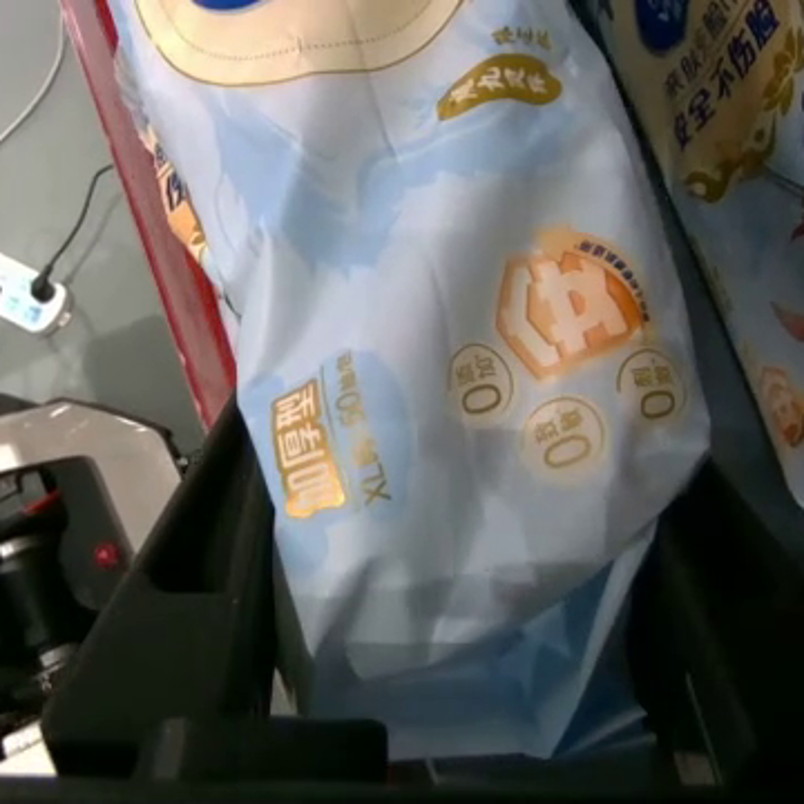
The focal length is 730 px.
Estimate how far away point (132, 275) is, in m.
1.17
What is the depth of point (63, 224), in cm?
118.9
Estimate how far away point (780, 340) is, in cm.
16.8
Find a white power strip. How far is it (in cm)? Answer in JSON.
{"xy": [32, 313], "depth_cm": 114.9}
